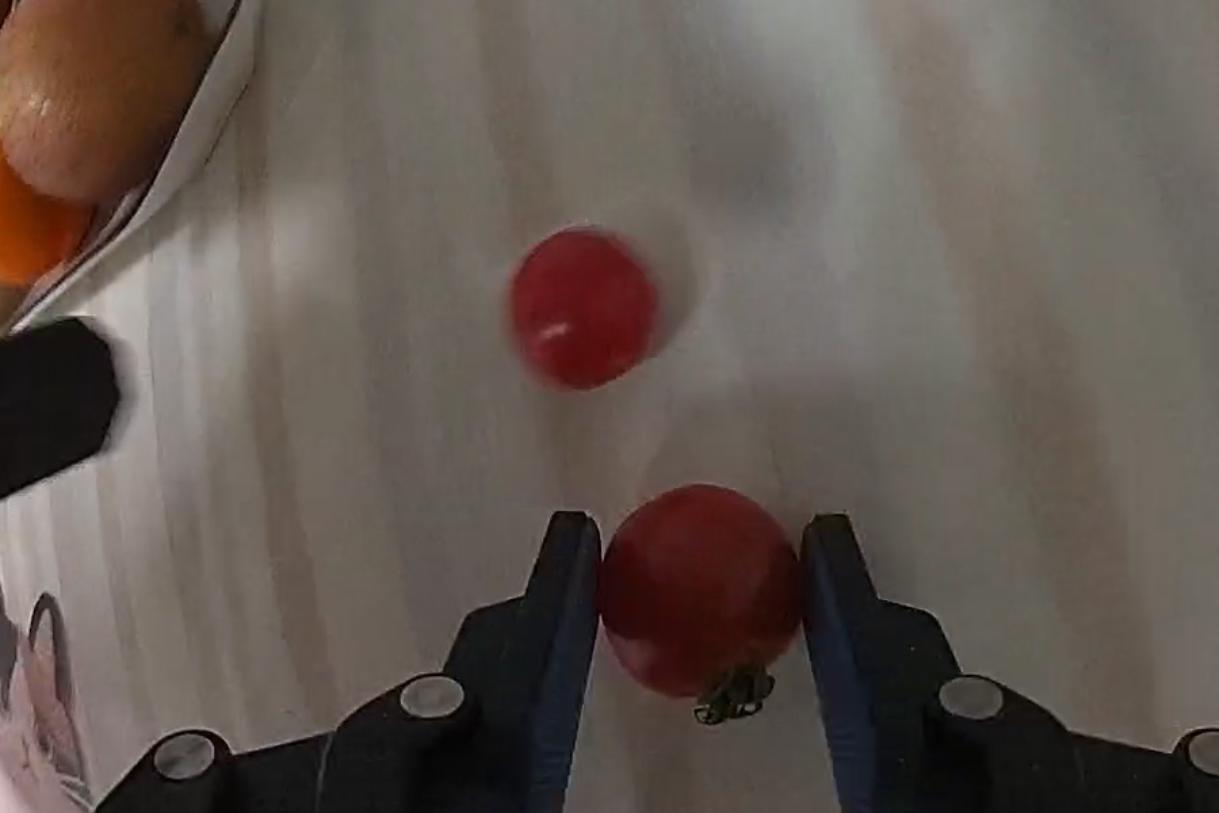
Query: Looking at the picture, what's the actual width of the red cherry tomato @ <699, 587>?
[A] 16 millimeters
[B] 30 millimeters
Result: B
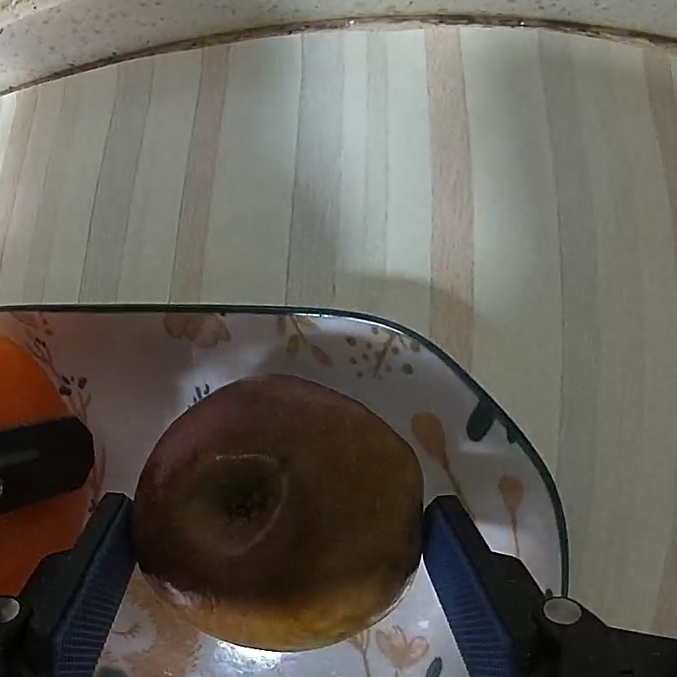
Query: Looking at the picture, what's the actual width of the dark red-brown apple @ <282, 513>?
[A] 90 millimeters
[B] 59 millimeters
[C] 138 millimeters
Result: B
